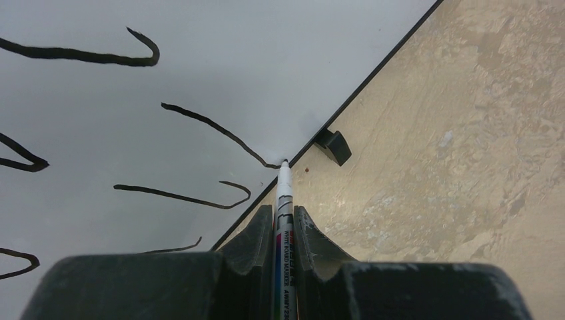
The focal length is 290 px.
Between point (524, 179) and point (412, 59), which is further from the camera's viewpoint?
point (524, 179)

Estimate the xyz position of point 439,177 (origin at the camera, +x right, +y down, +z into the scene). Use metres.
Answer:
(0.129, 0.012, 0.245)

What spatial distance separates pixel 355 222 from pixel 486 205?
12.1cm

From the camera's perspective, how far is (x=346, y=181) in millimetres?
235

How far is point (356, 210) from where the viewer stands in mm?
241

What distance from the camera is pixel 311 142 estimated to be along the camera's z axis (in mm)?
215

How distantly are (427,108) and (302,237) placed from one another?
0.613 ft

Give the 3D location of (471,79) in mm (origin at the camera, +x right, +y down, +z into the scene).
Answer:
(150, -69, 234)

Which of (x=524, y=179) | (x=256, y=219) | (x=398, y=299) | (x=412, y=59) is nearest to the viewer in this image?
(x=398, y=299)

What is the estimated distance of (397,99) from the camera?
22.9 centimetres

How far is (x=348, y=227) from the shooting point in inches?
9.55

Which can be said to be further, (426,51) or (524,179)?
(524,179)

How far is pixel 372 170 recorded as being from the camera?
237 millimetres

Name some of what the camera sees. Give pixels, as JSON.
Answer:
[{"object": "black stroke", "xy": [214, 125]}, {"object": "white whiteboard marker", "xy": [284, 200]}, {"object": "board", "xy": [266, 60]}]

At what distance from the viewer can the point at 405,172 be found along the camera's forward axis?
24.0 cm

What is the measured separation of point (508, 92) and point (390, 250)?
0.546 feet

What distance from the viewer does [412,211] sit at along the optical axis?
0.247m

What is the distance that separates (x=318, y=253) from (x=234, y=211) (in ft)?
0.439
